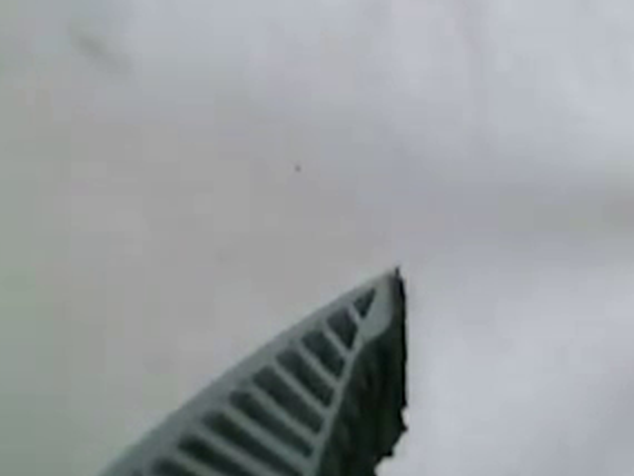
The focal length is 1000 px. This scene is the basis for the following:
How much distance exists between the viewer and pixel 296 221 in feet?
0.504

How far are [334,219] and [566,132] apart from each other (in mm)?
37

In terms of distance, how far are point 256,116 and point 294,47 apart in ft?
0.040

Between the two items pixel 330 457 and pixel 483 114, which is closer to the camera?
pixel 330 457

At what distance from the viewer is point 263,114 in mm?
150

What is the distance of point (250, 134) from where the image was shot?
151mm

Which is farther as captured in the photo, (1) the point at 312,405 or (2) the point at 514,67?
(2) the point at 514,67

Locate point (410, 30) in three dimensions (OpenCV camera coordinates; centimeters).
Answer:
(1.3, -2.9, 13.9)

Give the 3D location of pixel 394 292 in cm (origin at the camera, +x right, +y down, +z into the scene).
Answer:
(0.9, 0.7, 12.2)

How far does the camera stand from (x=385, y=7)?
13.9cm

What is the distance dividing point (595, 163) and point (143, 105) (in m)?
0.068

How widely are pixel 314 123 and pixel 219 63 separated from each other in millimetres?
17

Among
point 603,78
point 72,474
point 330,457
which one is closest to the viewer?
point 330,457

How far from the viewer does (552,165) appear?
0.457 ft

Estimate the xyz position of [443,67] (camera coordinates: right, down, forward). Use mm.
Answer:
(18, -24, 139)

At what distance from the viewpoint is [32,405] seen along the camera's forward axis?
0.585ft

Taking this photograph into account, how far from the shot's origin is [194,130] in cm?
15.4

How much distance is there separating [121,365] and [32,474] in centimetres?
2.7

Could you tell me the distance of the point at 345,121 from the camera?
0.146 metres

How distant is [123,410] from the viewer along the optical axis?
17.3 cm

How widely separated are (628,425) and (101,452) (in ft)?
0.282

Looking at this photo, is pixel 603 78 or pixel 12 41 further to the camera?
pixel 12 41

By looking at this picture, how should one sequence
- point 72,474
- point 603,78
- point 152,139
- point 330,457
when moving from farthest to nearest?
point 72,474, point 152,139, point 603,78, point 330,457
